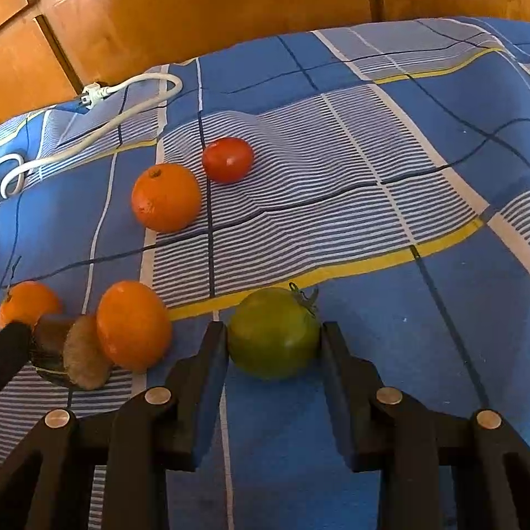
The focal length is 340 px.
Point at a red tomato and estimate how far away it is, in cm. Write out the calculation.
Position in the image: (228, 157)
Endpoints: (202, 160), (253, 160)
Size in pixels = 253 - 202 = 51 px
Actual size ~ 2.9 cm
Distance = focal length * actual size / size in pixels = 340 * 2.9 / 51 = 19.3 cm
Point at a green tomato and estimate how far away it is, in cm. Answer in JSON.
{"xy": [274, 327], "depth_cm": 10.4}
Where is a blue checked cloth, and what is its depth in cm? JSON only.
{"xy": [499, 212], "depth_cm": 13.1}
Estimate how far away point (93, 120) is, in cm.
28.9
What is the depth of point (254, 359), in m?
0.104
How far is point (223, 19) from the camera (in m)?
0.333
